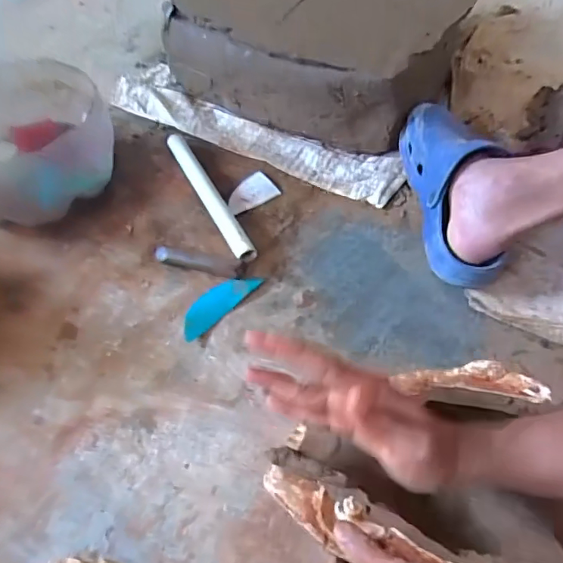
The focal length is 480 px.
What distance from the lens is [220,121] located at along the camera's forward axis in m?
0.782

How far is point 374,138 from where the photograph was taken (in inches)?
27.47

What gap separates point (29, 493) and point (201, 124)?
1.877 feet

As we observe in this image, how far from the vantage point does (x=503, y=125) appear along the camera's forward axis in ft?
2.445

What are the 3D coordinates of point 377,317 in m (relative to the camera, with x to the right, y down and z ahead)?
(0.112, 0.042, 0.559)

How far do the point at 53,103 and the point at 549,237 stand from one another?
724 millimetres

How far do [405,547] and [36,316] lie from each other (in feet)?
1.533

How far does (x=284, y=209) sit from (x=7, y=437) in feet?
1.393

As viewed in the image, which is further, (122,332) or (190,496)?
(122,332)

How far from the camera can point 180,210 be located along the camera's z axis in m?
0.680

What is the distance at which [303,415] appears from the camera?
15.60 inches

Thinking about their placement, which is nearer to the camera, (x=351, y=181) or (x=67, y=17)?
(x=351, y=181)

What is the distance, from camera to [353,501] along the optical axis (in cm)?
38.6

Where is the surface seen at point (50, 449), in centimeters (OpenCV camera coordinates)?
(-23.6, 17.2, 47.9)

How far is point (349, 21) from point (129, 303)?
1.656 ft

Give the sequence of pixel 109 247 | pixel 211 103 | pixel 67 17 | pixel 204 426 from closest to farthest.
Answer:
pixel 204 426 → pixel 109 247 → pixel 211 103 → pixel 67 17

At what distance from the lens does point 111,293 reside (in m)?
0.590

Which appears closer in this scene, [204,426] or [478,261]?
[204,426]

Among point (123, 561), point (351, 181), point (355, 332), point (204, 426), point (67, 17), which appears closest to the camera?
point (123, 561)

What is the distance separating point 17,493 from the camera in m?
0.456

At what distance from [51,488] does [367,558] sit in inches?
12.16

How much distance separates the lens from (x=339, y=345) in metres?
0.546

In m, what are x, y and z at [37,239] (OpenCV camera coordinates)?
(-0.331, -0.057, 0.641)
